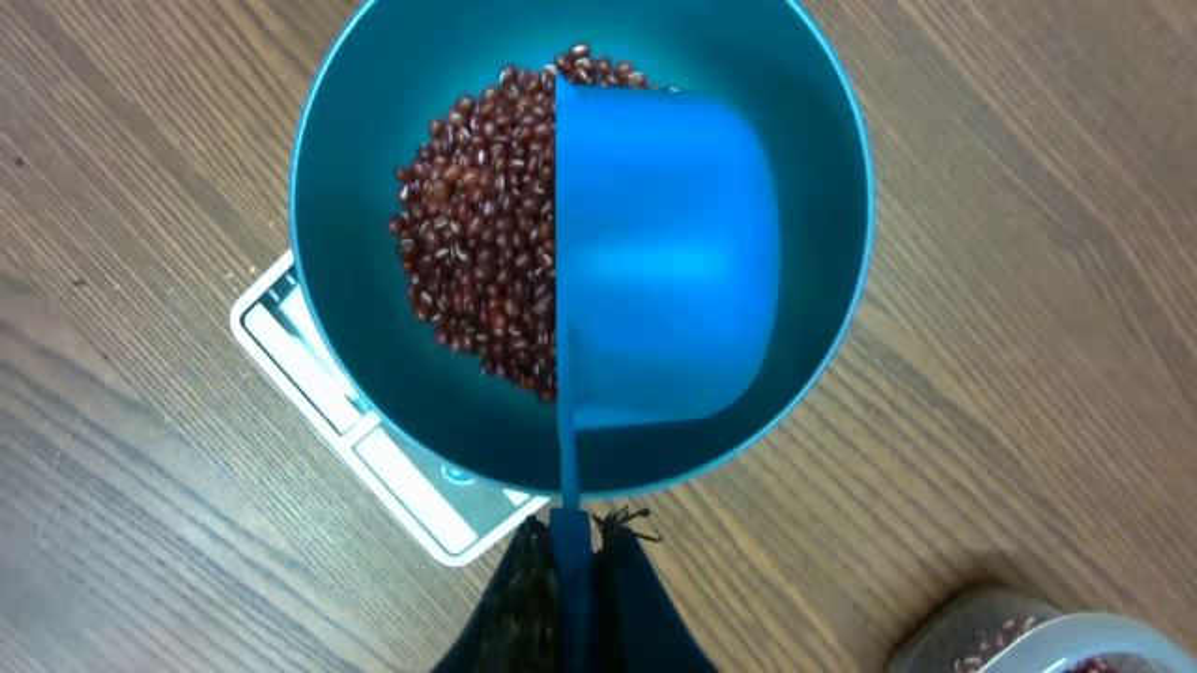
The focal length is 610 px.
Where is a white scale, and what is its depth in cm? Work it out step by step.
Position in the image: (459, 513)
Opposite edges: (246, 291), (500, 537)
Span in pixels = √((500 - 246)² + (537 - 291)²) = 354 px
Physical span ≈ 15.3 cm
Depth = focal length · physical span / span in pixels = 610 · 15.3 / 354 = 26.4 cm
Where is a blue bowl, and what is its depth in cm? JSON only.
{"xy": [750, 58], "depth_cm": 19.2}
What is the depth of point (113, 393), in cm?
27.6
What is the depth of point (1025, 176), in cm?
27.6
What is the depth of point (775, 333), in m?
0.194
